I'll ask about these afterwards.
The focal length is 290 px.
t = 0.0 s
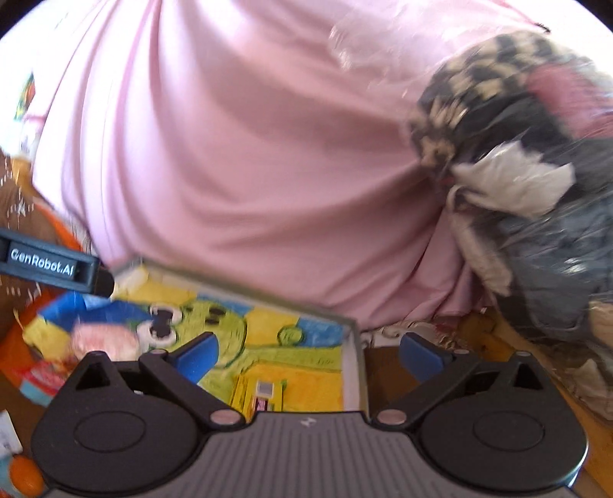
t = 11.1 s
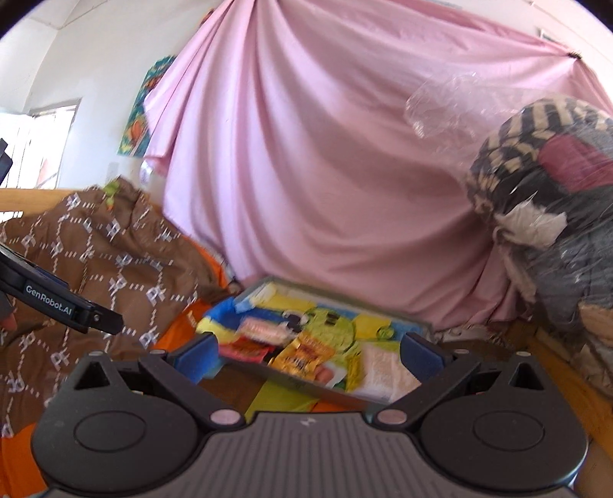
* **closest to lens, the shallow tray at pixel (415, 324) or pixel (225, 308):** pixel (225, 308)
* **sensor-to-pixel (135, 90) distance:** 720 millimeters
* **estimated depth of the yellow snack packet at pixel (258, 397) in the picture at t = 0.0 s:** 251 millimeters
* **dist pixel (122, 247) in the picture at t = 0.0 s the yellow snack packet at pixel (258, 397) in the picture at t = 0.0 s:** 329 millimeters
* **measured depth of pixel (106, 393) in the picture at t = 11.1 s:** 53 millimeters
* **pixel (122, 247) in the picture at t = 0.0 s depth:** 388 millimeters
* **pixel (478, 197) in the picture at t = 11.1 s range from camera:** 385 millimeters
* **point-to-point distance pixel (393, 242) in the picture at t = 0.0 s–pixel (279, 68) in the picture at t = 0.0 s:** 338 millimeters
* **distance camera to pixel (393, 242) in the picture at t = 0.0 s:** 432 millimeters
